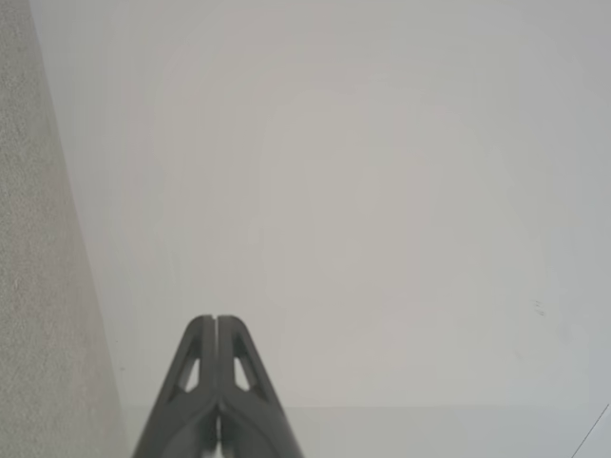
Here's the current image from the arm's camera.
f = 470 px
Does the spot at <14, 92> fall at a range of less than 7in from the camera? no
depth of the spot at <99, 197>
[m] I'd say 0.574m.
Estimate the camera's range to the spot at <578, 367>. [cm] Around 75.0cm.
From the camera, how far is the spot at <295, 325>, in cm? It's about 69.5cm away.
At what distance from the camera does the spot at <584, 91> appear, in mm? That's 528mm.
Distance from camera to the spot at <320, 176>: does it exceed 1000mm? no
